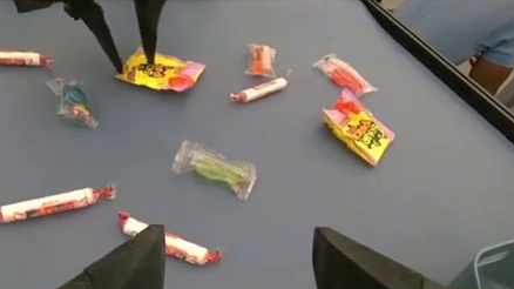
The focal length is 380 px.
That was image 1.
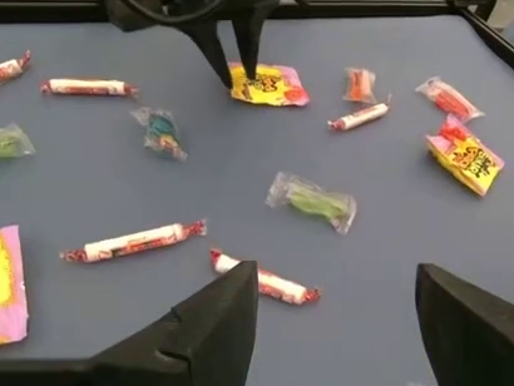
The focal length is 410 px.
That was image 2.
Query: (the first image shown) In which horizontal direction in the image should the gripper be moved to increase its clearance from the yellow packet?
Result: Left
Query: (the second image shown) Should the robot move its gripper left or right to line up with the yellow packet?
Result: Right
